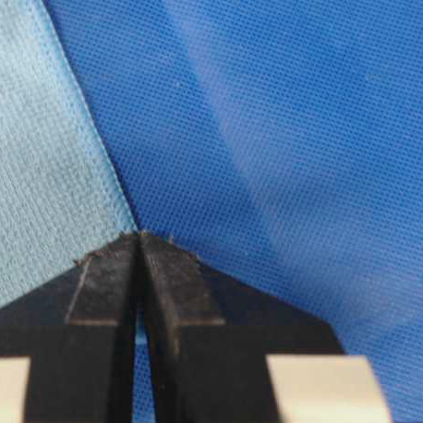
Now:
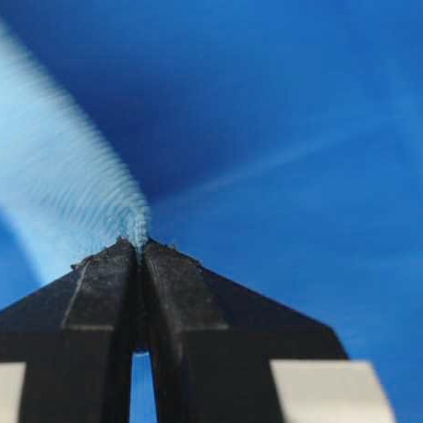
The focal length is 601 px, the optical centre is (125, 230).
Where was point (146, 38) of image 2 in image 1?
out of view
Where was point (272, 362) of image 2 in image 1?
on the gripper
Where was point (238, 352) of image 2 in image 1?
on the gripper
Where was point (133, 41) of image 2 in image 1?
out of view
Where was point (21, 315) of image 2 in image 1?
on the gripper
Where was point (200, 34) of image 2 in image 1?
out of view
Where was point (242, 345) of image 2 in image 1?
on the gripper
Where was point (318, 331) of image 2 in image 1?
on the gripper
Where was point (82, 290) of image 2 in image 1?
on the gripper
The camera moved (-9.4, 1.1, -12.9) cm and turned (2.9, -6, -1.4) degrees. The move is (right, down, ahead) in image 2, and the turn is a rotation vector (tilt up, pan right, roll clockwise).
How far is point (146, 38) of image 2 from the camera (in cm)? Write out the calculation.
Same point in image 1: out of view, so can't triangulate
Depth by eye ≈ 31.4 cm
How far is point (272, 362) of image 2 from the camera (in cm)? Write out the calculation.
Same point in image 1: it moves with the camera, so can't triangulate
Depth by eye ≈ 8.0 cm
